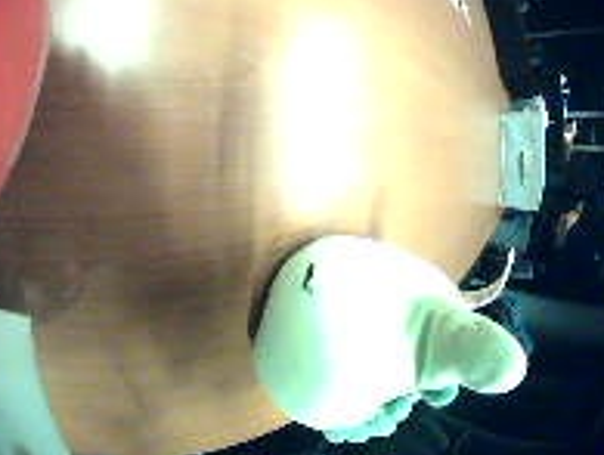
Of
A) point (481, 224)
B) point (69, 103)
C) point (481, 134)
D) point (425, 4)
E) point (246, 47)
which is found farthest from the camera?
point (481, 224)

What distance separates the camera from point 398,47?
17.8cm

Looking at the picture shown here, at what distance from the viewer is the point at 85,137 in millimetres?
71

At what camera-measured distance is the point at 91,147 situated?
0.243ft

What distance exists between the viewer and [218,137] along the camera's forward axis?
10.9 centimetres

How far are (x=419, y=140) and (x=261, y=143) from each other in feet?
0.656

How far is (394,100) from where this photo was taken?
0.192 metres

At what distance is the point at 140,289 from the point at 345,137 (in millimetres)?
167

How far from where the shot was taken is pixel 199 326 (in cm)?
14.0

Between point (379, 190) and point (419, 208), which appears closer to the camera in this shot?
point (379, 190)

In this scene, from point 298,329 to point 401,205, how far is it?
0.184 m

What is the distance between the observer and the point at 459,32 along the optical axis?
291mm

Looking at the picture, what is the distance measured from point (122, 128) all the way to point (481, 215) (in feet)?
2.507

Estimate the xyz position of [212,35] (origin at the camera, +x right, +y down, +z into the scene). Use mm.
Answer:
(-47, -98, 86)

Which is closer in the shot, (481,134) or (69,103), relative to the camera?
(69,103)

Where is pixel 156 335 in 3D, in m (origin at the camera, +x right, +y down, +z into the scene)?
(-0.085, 0.073, 0.125)

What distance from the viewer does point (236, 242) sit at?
137mm

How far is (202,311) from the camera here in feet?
0.453

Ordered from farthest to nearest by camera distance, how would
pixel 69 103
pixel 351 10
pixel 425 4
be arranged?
pixel 425 4 → pixel 351 10 → pixel 69 103

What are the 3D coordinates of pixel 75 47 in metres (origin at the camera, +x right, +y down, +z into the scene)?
(-0.104, -0.073, 0.051)

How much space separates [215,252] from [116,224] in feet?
0.184

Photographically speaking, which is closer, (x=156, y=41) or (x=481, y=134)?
(x=156, y=41)

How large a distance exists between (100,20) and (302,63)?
0.400ft
